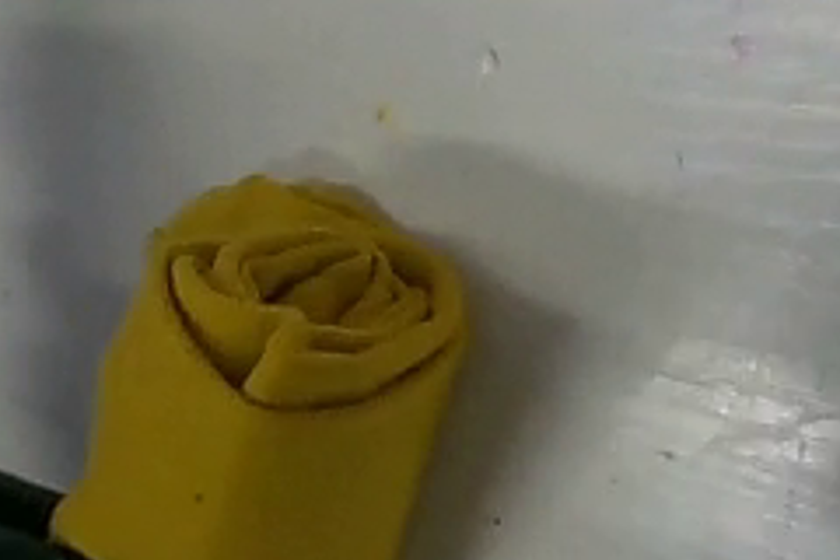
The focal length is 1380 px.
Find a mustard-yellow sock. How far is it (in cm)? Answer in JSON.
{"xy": [285, 355], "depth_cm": 17.0}
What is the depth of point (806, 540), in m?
0.15
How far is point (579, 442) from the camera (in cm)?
17.9
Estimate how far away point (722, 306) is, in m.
0.16
